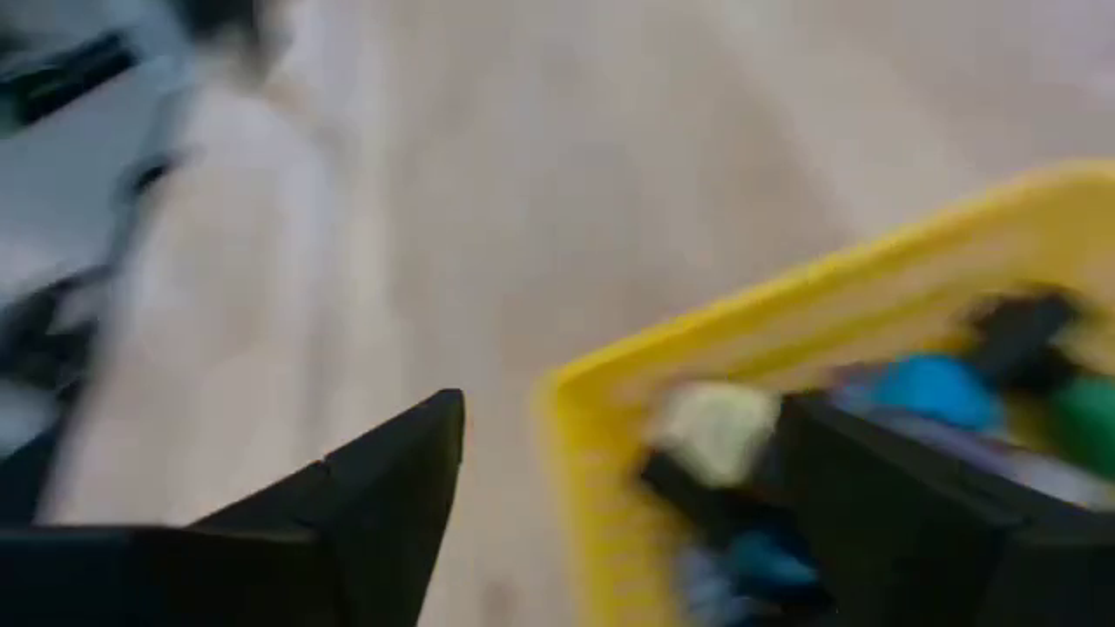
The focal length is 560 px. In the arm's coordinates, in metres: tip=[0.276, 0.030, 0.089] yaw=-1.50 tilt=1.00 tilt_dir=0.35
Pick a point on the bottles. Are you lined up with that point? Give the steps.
Bottles: pixel (924, 394)
Going straight down, the gripper lands at: (687, 494)
Offset right in the picture ~ 0.064 m
Offset up in the picture ~ 0.017 m
Picture right, in the arm's axes = (cos(yaw), sin(yaw)) = (cos(-1.50), sin(-1.50)) = (0.071, -0.997)
Picture up, in the arm's axes = (-sin(yaw), cos(yaw)) = (0.997, 0.071)
Move = offset right * picture right + offset up * picture up = 0.064 * (0.071, -0.997) + 0.017 * (0.997, 0.071) = (0.021, -0.063) m
Target = tip + move = (0.276, 0.030) + (0.021, -0.063) = (0.297, -0.033) m
Distance to move = sqrt(0.021**2 + (-0.063)**2) = 0.066 m
Lined up (within 0.02 m)? 0.066 >= 0.02, so no
